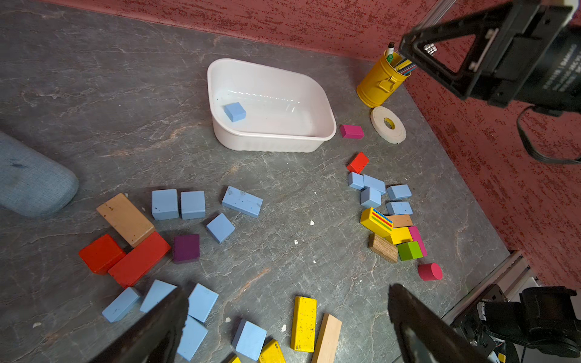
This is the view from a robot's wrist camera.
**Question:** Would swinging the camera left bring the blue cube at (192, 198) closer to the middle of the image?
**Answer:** Yes.

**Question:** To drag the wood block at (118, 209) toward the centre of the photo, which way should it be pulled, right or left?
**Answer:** Right.

